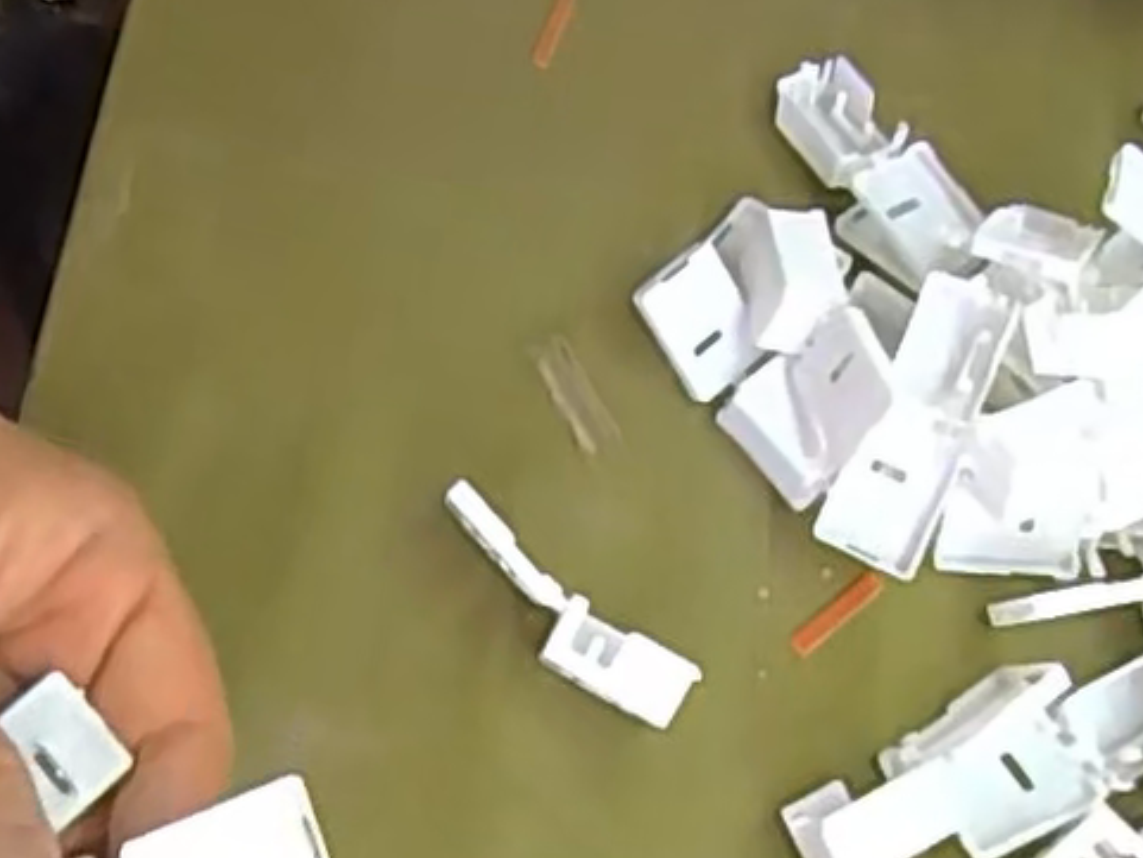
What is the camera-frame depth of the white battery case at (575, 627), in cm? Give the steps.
Edges: (444, 504), (686, 699)
Physical size across the line of sight ≈ 5.6 cm
Size in the image = √((686 - 444)² + (699 - 504)²) = 311 px
Focal length ≈ 1530 px
Distance = focal length × physical size / size in the image = 1530 × 5.6 / 311 = 27.5 cm
